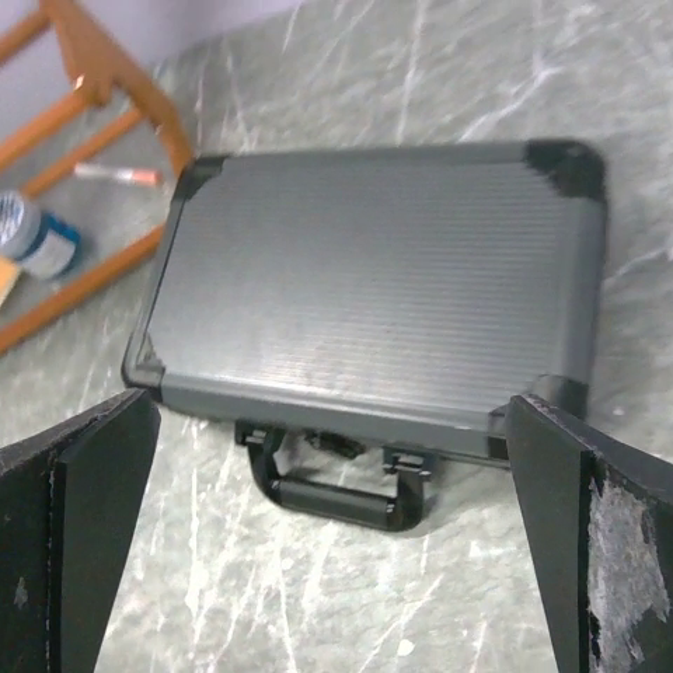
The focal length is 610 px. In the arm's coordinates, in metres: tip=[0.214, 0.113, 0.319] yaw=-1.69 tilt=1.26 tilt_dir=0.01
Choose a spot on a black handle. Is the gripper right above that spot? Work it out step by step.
Black handle: pixel (340, 504)
Spot straight below the gripper: (513, 512)
Offset right in the picture ~ -0.119 m
Offset up in the picture ~ 0.007 m
Picture right, in the arm's axes = (cos(yaw), sin(yaw)) = (cos(-1.69), sin(-1.69)) = (-0.119, -0.993)
Picture up, in the arm's axes = (-sin(yaw), cos(yaw)) = (0.993, -0.119)
Move = offset right * picture right + offset up * picture up = -0.119 * (-0.119, -0.993) + 0.007 * (0.993, -0.119) = (0.021, 0.117) m
New position = tip + move = (0.214, 0.113) + (0.021, 0.117) = (0.235, 0.230) m
Length of the move = sqrt(0.021**2 + 0.117**2) = 0.119 m
Lined up (within 0.02 m)? 0.119 >= 0.02, so no
